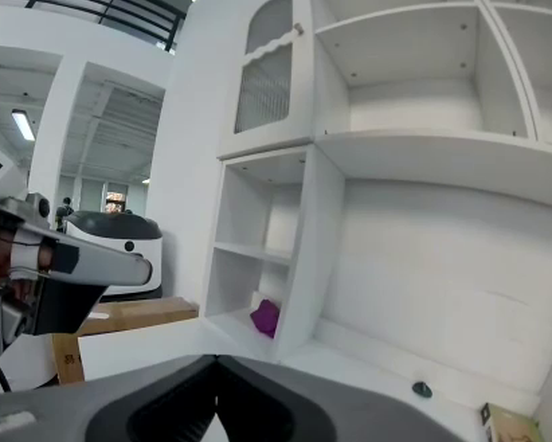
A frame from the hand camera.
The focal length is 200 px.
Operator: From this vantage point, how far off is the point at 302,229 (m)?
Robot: About 0.407 m.
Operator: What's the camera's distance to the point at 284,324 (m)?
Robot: About 0.397 m.
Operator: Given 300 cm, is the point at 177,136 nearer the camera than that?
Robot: Yes.
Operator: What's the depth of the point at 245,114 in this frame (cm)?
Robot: About 53.4 cm.
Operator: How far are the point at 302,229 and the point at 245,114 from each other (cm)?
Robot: About 35.5 cm.
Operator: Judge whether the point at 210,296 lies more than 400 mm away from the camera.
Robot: Yes.
